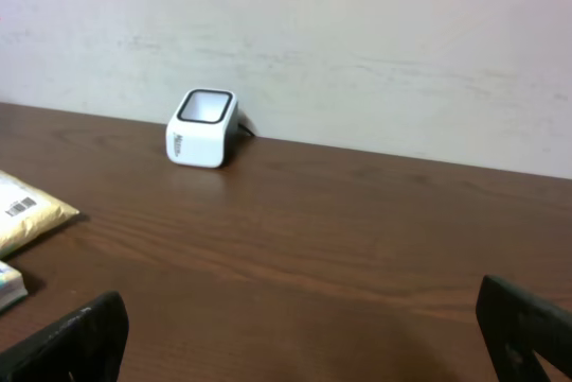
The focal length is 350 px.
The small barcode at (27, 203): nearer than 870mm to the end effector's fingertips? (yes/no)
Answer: yes
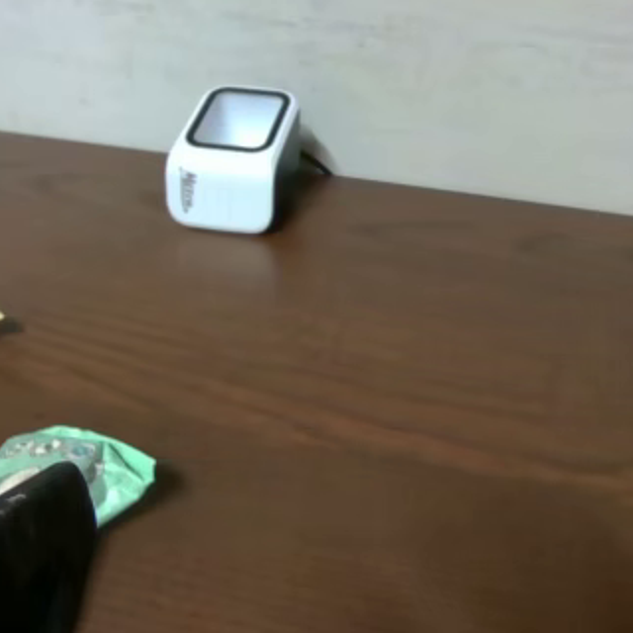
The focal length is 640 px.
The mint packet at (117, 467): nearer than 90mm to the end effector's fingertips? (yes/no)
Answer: no
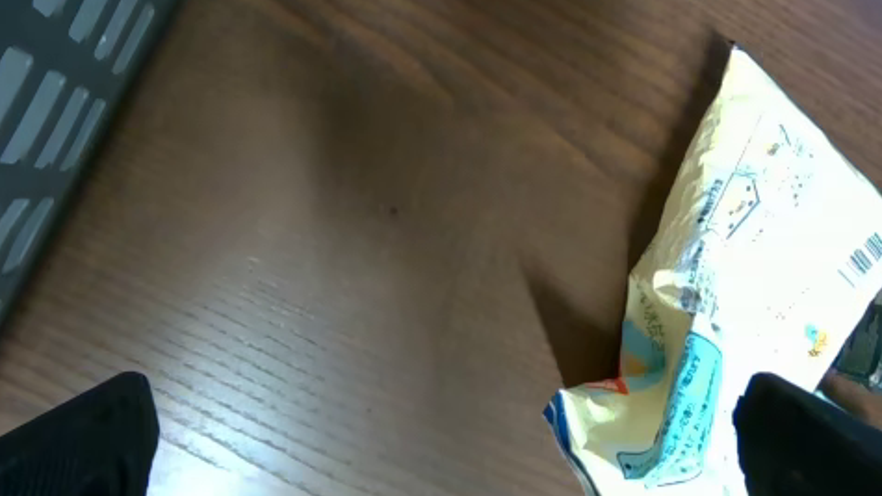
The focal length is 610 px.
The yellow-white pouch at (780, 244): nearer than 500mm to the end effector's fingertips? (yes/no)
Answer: yes
